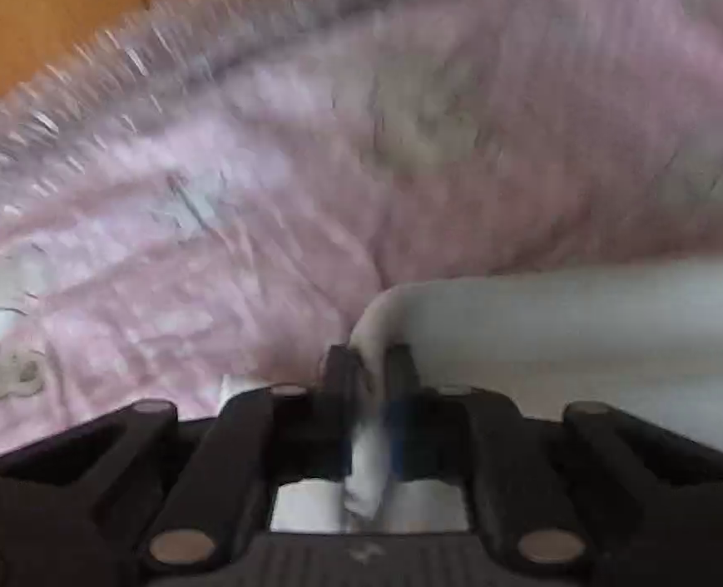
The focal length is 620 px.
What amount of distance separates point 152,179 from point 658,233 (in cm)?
17.1

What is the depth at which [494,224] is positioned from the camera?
0.191m

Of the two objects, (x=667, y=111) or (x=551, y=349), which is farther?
(x=667, y=111)

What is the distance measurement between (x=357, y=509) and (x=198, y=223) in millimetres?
104

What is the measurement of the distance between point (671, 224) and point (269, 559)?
17.8 centimetres

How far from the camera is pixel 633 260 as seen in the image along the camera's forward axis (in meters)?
0.183

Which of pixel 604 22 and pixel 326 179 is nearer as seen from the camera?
pixel 326 179

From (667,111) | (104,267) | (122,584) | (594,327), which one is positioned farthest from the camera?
(667,111)

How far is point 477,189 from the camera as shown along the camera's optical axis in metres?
0.198

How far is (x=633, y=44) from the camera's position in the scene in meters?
0.231

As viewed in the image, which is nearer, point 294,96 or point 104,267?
point 104,267

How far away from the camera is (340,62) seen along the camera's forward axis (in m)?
0.222

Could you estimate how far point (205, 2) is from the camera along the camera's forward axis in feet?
0.659

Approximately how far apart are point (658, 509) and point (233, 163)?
173 mm

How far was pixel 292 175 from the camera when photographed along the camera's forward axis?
201mm

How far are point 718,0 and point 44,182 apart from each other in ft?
1.038

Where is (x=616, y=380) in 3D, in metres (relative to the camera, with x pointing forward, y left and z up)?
(0.157, -0.069, -0.025)

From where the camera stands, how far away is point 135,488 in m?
0.074

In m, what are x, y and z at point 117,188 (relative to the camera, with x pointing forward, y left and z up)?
(0.199, 0.084, 0.035)

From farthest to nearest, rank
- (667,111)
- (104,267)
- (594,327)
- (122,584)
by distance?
1. (667,111)
2. (104,267)
3. (594,327)
4. (122,584)

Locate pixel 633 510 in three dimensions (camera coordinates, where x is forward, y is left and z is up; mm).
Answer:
(69, -33, -28)

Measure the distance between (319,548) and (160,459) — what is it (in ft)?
0.097

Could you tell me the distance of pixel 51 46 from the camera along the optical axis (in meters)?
0.188
